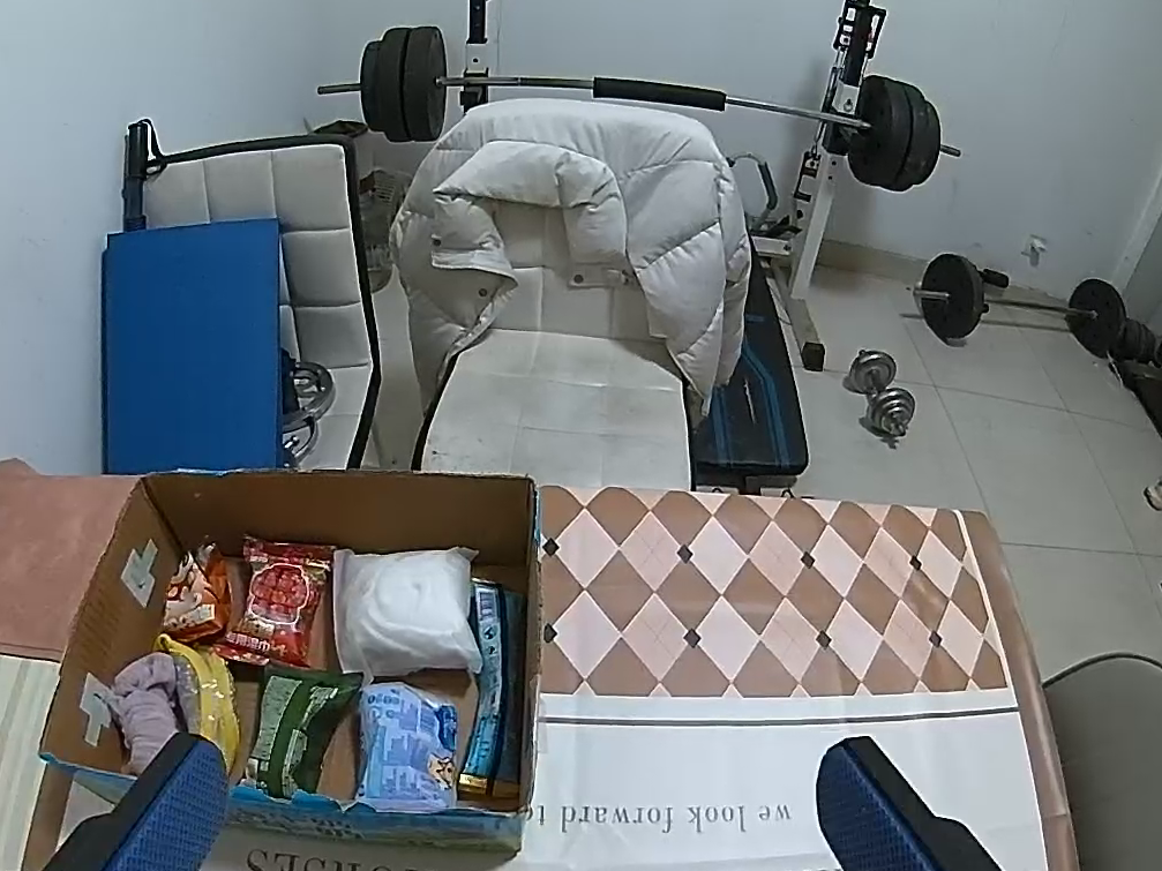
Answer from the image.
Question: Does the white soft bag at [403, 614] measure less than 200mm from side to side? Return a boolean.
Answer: true

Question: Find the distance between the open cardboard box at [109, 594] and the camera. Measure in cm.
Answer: about 50.7cm

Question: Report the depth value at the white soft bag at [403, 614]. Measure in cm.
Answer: about 52.5cm

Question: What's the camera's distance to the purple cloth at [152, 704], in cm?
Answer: about 48.9cm

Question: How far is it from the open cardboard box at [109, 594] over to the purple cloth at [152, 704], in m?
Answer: about 0.099m

